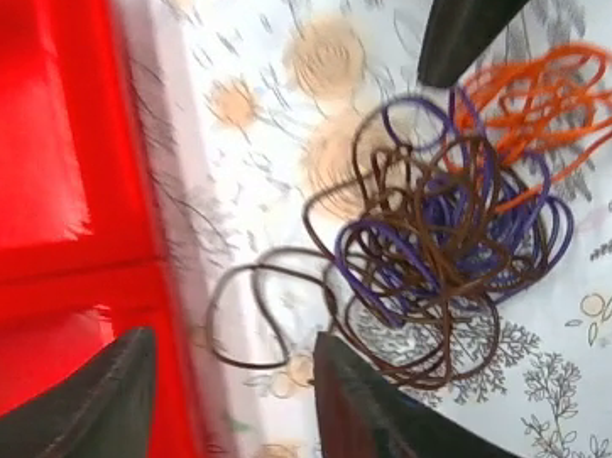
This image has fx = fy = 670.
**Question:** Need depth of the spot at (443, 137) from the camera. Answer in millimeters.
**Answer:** 238 millimetres

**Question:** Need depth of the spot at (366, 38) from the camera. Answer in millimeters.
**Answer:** 246 millimetres

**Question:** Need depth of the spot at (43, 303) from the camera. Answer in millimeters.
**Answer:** 199 millimetres

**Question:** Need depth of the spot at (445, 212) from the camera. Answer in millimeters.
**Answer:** 231 millimetres

